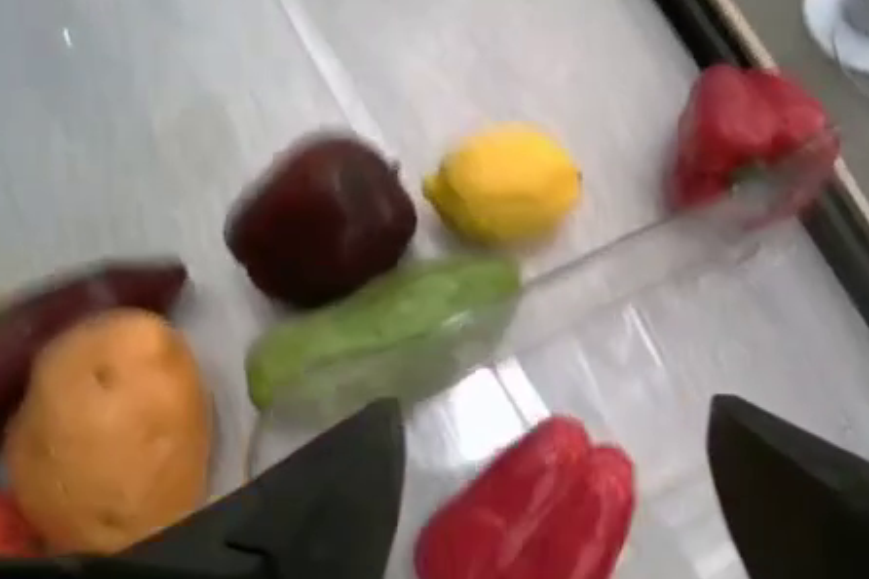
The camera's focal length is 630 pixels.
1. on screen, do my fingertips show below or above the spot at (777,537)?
Above.
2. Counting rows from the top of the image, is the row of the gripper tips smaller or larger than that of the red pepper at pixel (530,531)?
Smaller.
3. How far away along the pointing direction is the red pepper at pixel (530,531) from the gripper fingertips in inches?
Approx. 3.3 in.
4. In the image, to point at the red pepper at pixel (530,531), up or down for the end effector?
Down.
